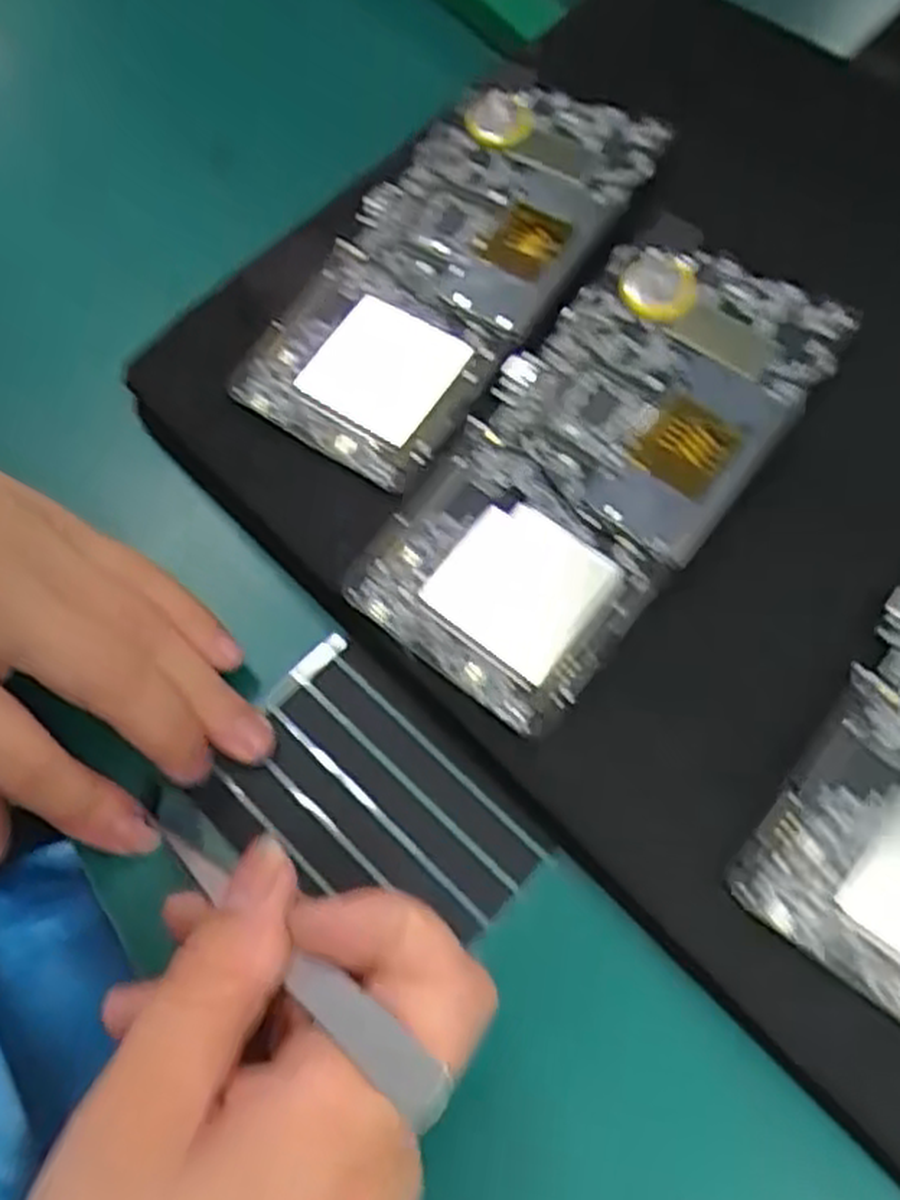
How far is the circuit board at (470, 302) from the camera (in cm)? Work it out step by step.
Endpoints: (575, 98), (307, 446)
Real size ≈ 14.6 cm
Apparent size = √((575 - 307)² + (446 - 98)²) = 439 px
Focal length ≈ 930 px
Distance = focal length × real size / apparent size = 930 × 14.6 / 439 = 30.9 cm
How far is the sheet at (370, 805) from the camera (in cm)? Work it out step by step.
Endpoints: (274, 704), (510, 901)
Real size ≈ 8.9 cm
Apparent size = √((510 - 274)² + (901 - 704)²) = 307 px
Distance = focal length × real size / apparent size = 930 × 8.9 / 307 = 27.0 cm
